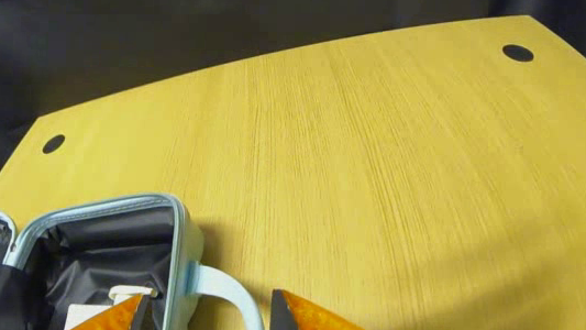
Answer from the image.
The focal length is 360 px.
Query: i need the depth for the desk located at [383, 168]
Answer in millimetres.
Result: about 389 millimeters
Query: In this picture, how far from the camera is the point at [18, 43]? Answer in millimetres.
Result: about 576 millimeters
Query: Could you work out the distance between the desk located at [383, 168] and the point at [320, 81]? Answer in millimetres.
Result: about 221 millimeters
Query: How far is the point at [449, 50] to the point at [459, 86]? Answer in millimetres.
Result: about 122 millimeters
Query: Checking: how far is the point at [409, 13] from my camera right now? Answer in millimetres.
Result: about 630 millimeters
